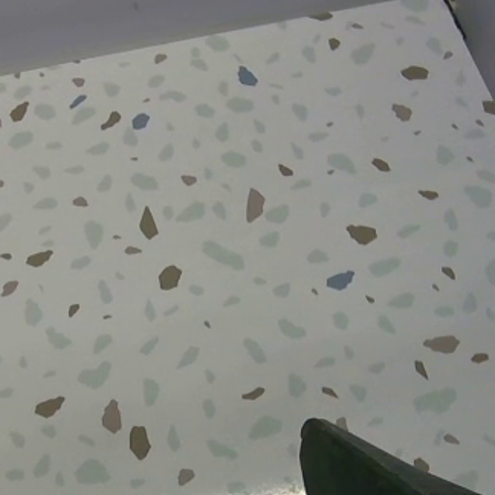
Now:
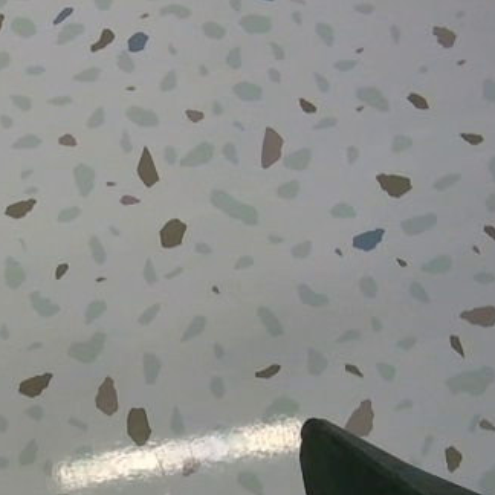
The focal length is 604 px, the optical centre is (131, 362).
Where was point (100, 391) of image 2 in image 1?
[105, 412]
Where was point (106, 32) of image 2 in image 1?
[113, 114]
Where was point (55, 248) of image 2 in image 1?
[68, 291]
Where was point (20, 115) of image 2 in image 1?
[40, 182]
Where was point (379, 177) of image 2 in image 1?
[349, 228]
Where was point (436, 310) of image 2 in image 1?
[401, 340]
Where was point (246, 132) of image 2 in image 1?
[233, 192]
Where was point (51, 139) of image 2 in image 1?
[66, 201]
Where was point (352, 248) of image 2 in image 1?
[326, 288]
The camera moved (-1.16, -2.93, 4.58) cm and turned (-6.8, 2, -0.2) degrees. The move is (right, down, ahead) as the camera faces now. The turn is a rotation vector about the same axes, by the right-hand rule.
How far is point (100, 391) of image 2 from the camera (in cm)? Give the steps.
Same point in image 1: (105, 412)
Lens distortion: small
Without the rotation = (105, 412) rotated by (6.8, -2, 0.2) degrees = (84, 340)
Parallax in y = 340 - 391 = -51 px
Pixels from centre = 340 - 362 = -22 px
Depth = (focal length * move down - pixels from centre * move ahead) / parallax = (604 * (-2.93) - (-22) * 4.58) / (-51) = (-1769.72 - (-100.76)) / (-51) = -1668.96 / (-51) = 32.7 cm
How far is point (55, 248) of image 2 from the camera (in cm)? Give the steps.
Same point in image 1: (68, 291)
Lens distortion: small
Without the rotation = (68, 291) rotated by (6.8, -2, 0.2) degrees = (45, 216)
Parallax in y = 216 - 248 = -32 px
Pixels from centre = 216 - 362 = -146 px
Depth = (focal length * move down - pixels from centre * move ahead) / parallax = (604 * (-2.93) - (-146) * 4.58) / (-32) = (-1769.72 - (-668.68)) / (-32) = -1101.04 / (-32) = 34.4 cm
